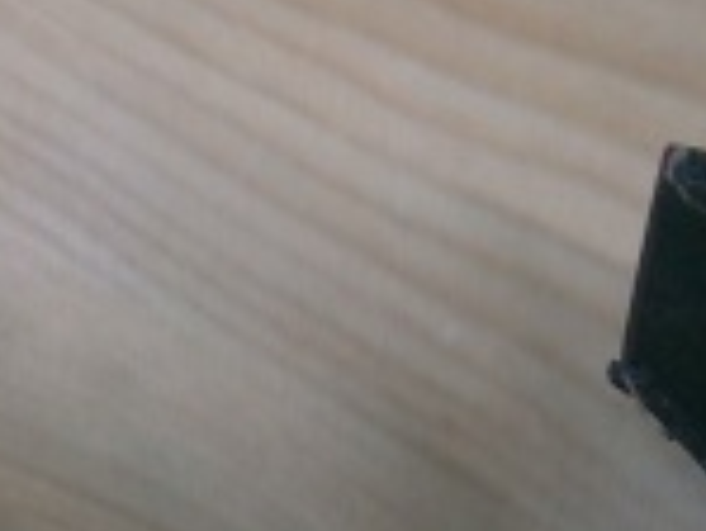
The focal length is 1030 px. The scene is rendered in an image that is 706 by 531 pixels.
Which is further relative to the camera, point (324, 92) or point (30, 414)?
point (324, 92)

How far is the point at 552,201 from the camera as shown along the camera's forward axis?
0.148 metres

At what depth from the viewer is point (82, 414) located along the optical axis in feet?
0.405

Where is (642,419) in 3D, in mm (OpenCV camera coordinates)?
(33, 18, 134)

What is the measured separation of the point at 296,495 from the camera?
123 millimetres

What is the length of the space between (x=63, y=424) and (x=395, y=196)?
5.4 centimetres

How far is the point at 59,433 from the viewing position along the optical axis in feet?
0.399

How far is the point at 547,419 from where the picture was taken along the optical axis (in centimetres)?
13.2

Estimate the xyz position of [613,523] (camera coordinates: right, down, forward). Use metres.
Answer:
(0.028, 0.028, 0.127)

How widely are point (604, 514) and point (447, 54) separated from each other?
0.068 metres

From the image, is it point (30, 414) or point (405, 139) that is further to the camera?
point (405, 139)

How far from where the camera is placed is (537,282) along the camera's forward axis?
141 millimetres

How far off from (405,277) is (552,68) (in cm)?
4.3

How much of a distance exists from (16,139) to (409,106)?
57 mm

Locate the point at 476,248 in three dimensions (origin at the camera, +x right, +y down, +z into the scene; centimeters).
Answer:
(1.5, -0.2, 14.2)

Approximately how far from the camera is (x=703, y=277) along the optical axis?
0.092 meters

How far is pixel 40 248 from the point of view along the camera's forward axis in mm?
133

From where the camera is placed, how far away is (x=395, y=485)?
0.125 metres

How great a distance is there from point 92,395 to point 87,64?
53mm

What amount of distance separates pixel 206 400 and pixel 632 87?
0.259ft
